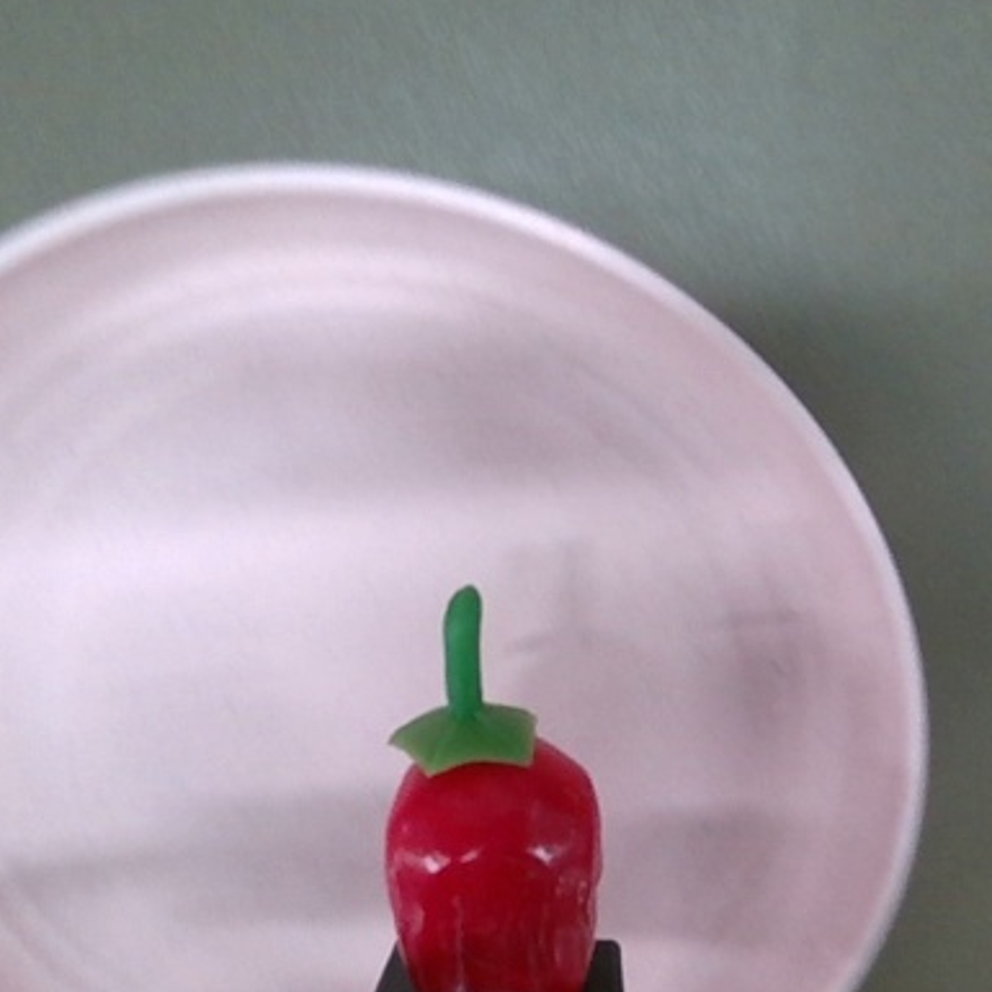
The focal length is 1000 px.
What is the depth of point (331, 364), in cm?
16.4
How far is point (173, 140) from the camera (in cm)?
16.1
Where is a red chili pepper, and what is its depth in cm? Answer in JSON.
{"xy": [493, 828], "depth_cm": 12.6}
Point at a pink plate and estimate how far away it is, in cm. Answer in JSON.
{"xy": [132, 519], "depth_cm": 17.3}
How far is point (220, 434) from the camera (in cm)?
16.9
